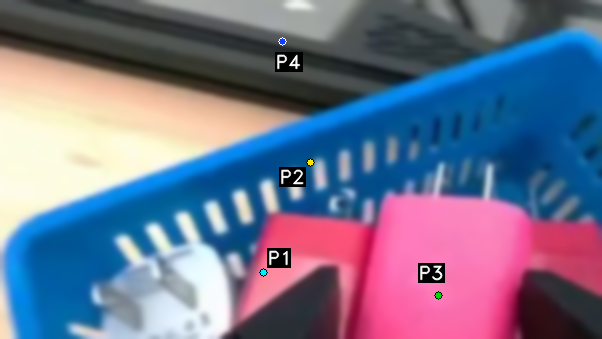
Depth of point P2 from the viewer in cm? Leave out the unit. 12.7
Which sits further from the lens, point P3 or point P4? point P4
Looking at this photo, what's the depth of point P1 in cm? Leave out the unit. 11.1
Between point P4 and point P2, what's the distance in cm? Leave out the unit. 8.4
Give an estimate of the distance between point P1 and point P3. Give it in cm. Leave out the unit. 4.0
